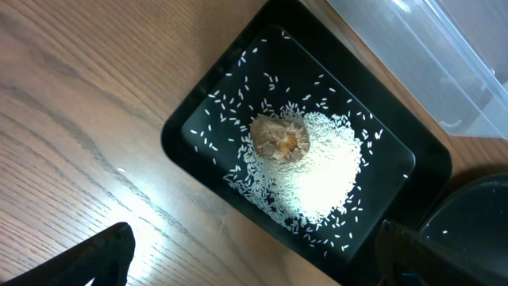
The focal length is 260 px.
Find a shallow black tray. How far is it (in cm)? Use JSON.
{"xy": [297, 58], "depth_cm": 27.9}
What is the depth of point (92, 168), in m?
0.242
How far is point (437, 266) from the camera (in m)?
0.065
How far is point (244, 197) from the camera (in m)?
0.272
